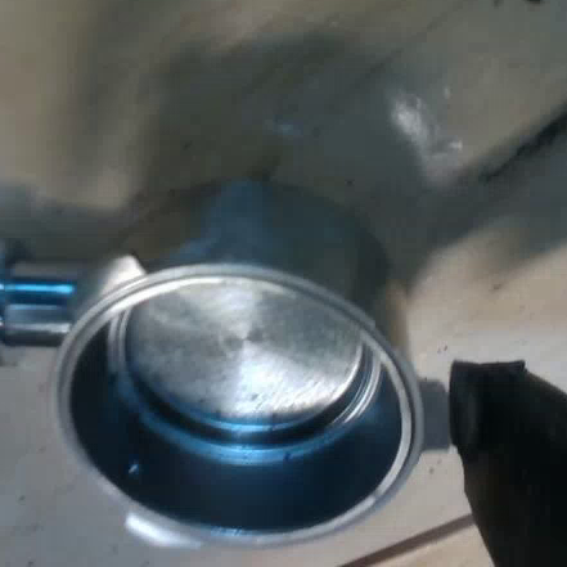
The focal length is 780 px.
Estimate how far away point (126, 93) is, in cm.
14.0
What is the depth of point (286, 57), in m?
0.13
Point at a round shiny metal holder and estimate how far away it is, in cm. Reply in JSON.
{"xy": [235, 403], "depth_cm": 14.3}
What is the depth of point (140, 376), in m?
0.14
